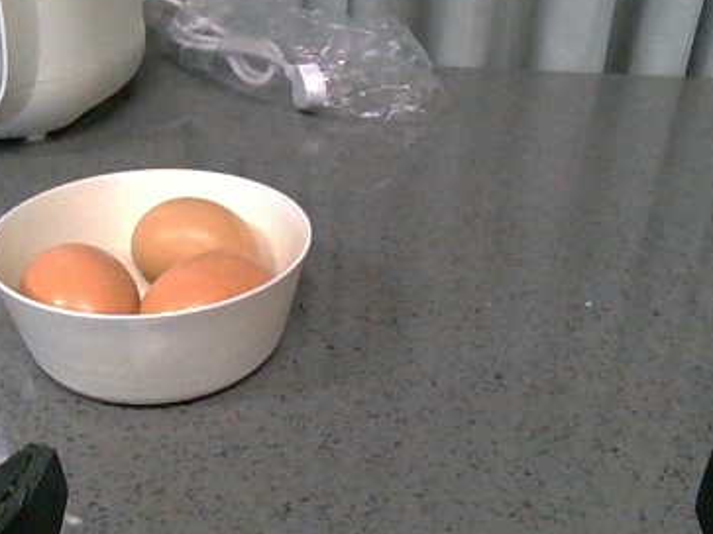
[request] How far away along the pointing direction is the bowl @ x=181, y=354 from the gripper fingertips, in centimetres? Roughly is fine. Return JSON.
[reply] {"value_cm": 13}
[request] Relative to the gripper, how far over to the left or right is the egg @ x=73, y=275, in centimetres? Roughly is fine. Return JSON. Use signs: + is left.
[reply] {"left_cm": 9}
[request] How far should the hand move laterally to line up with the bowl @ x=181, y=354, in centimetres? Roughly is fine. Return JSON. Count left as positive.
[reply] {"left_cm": 5}
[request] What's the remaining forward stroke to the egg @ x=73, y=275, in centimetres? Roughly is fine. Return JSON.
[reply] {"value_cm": 16}
